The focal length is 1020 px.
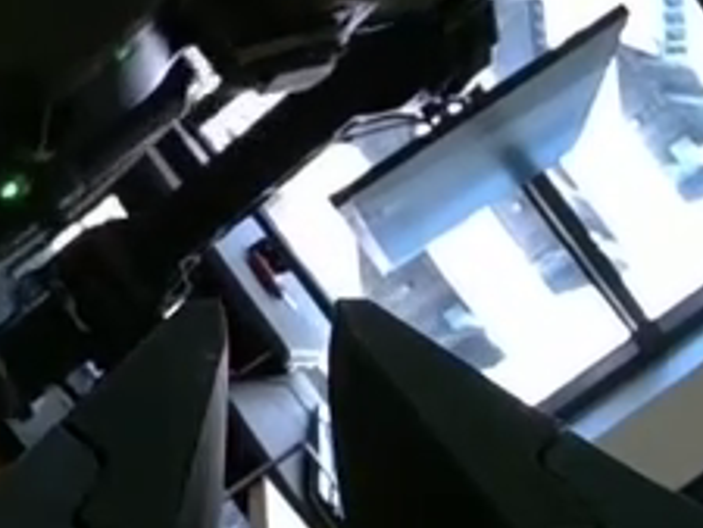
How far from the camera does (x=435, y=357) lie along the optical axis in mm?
93

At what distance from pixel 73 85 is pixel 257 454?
2.713 feet

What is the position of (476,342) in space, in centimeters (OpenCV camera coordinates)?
(41.3, 26.5, 369.0)

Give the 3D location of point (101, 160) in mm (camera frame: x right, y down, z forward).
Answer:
(-88, -36, 344)

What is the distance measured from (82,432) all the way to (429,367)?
0.031 meters

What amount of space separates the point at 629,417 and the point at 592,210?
0.686 metres

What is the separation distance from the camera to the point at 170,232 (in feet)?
2.163

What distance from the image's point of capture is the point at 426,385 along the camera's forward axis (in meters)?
0.086

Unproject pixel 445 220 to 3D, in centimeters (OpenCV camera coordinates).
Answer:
(12.5, -6.4, 147.1)

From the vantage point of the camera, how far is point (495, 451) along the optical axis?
0.075 metres

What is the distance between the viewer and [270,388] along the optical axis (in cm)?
128.7

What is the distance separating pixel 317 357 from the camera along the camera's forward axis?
1248 millimetres

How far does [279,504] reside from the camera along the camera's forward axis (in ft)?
2.050

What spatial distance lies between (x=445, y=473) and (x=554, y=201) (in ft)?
11.770

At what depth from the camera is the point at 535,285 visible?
366.3 centimetres

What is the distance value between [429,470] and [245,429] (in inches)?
39.96

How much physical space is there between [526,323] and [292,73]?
339.0 cm

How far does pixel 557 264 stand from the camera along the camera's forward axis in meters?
3.653

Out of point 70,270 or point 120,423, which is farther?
point 70,270

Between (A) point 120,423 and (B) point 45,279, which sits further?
(B) point 45,279
